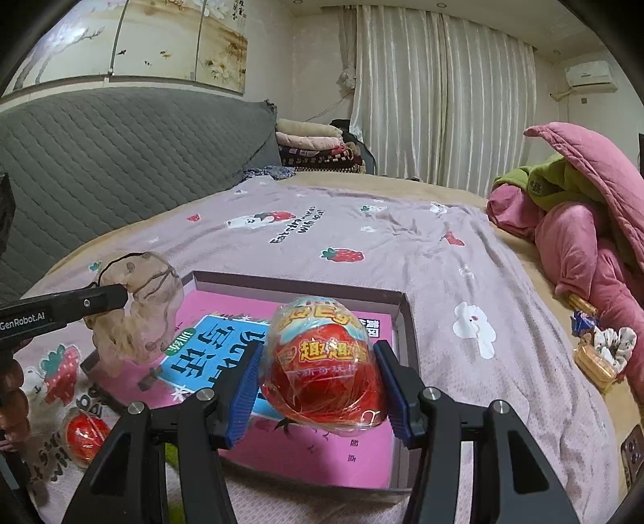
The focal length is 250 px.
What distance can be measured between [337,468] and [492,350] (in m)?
0.218

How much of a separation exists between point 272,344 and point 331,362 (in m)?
0.030

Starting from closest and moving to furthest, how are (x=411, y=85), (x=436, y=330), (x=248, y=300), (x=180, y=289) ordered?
(x=180, y=289) < (x=436, y=330) < (x=248, y=300) < (x=411, y=85)

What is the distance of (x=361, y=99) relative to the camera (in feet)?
6.782

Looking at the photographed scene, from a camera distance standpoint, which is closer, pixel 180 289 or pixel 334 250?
pixel 180 289

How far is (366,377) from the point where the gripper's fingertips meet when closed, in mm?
44

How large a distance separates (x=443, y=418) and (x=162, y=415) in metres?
0.094

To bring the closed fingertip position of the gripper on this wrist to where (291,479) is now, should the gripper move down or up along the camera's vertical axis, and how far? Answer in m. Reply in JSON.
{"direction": "down", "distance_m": 0.071}

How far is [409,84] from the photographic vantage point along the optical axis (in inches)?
72.32

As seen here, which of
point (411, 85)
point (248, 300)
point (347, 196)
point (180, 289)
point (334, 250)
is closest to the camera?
point (180, 289)

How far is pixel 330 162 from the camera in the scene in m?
1.756

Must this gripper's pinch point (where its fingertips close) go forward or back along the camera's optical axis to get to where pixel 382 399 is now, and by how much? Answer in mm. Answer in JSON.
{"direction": "back", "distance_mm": 41}

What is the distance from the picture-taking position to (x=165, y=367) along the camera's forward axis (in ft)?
0.676

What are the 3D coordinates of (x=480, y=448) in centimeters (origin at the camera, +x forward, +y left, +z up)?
(5.6, -5.4, -5.6)

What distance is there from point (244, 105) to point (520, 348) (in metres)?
1.776

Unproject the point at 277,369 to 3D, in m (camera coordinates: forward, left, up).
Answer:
(0.091, 0.016, -0.034)

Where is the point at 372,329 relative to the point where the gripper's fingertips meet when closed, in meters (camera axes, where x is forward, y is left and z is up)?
(0.137, -0.057, -0.015)

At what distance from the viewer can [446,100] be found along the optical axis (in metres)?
1.811

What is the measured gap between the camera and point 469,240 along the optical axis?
0.510 meters

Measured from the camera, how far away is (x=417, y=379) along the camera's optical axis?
3.37 inches

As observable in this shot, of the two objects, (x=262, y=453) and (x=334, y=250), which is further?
(x=334, y=250)

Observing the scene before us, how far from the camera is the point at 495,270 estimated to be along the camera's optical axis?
387 mm

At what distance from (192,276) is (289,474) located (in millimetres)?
304

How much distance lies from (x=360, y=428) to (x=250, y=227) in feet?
1.760

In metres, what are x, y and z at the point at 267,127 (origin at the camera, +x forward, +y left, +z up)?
(1.509, 0.375, 1.113)

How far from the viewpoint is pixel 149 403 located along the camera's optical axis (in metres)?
0.163
